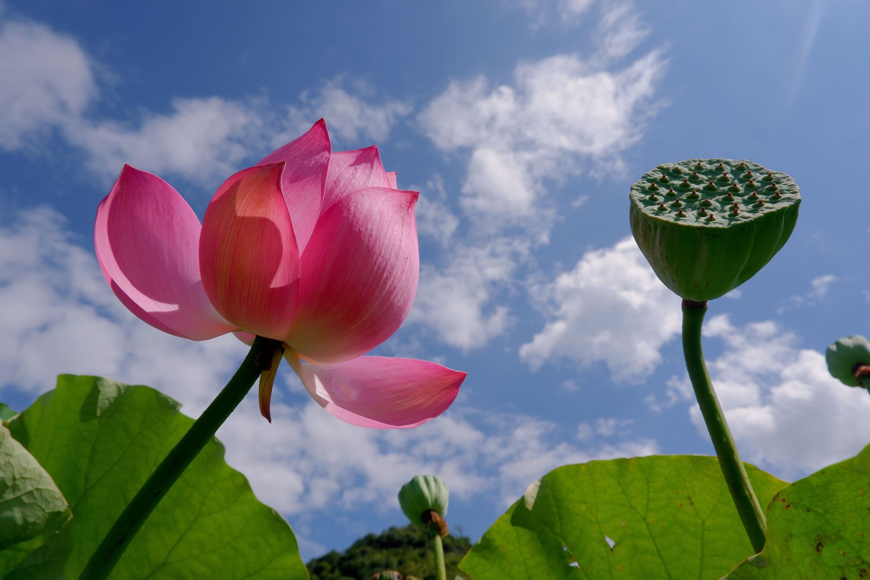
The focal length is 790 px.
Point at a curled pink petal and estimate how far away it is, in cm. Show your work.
Location: (382, 390)
Edge pixels: (302, 382), (455, 394)
Apparent size = √((455 - 302)² + (394 - 382)²) = 153 px
Real size ≈ 8.2 cm
Depth = focal length × real size / apparent size = 790 × 8.2 / 153 = 42.3 cm
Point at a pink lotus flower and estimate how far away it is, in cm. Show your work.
Location: (285, 273)
Edge pixels: (110, 192), (464, 375)
Apparent size = √((464 - 110)² + (375 - 192)²) = 399 px
Real size ≈ 19.6 cm
Depth = focal length × real size / apparent size = 790 × 19.6 / 399 = 38.8 cm
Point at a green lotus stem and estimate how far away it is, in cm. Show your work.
Location: (720, 425)
Edge pixels: (683, 300), (759, 550)
Apparent size = √((759 - 683)² + (550 - 300)²) = 261 px
Real size ≈ 14.1 cm
Depth = focal length × real size / apparent size = 790 × 14.1 / 261 = 42.7 cm
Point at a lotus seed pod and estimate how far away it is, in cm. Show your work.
Location: (714, 228)
Edge pixels: (641, 250), (799, 196)
Apparent size = √((799 - 641)² + (250 - 196)²) = 167 px
Real size ≈ 9.6 cm
Depth = focal length × real size / apparent size = 790 × 9.6 / 167 = 45.4 cm
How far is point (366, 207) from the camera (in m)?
0.368
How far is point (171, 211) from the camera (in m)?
0.414
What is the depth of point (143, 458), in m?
0.560
